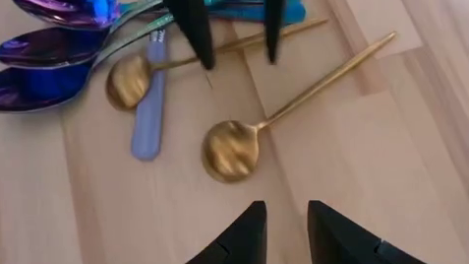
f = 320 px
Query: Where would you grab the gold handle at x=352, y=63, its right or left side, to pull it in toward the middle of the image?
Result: left
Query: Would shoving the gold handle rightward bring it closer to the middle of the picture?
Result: no
